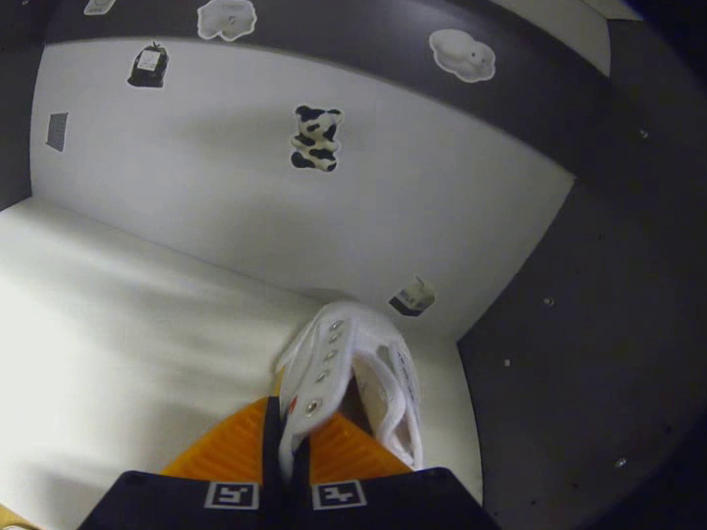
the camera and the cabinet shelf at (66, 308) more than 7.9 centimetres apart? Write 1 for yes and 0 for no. 1
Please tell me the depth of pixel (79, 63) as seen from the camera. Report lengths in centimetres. approx. 13.3 centimetres
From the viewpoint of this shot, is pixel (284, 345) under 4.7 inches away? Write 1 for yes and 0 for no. 0
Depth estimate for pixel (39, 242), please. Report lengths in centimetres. approx. 17.6 centimetres
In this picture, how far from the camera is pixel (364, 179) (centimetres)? approx. 21.6 centimetres
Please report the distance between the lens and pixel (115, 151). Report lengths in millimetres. approx. 190 millimetres
